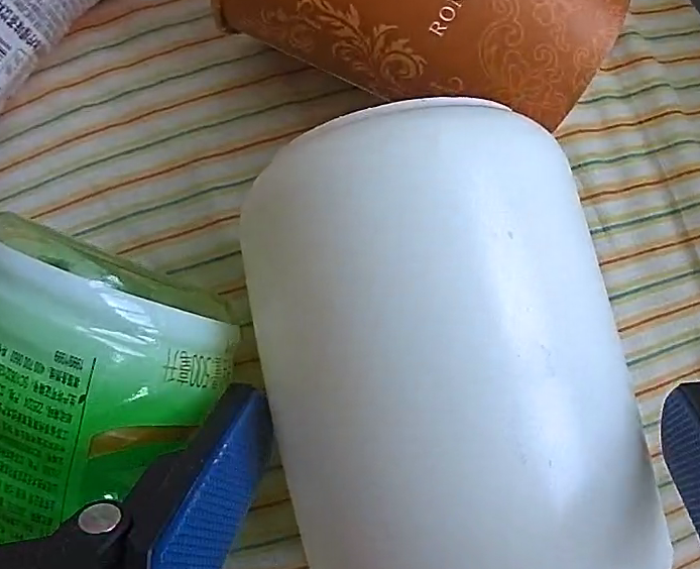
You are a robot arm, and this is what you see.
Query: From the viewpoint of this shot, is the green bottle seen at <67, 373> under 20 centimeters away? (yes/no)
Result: Yes.
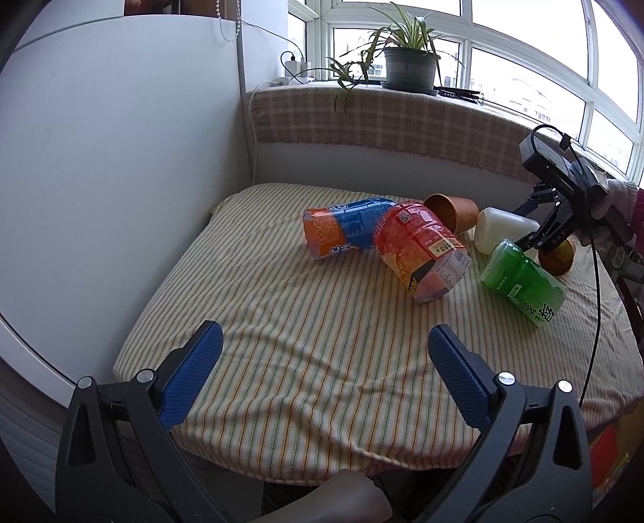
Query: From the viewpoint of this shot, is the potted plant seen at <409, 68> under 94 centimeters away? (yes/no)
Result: Yes.
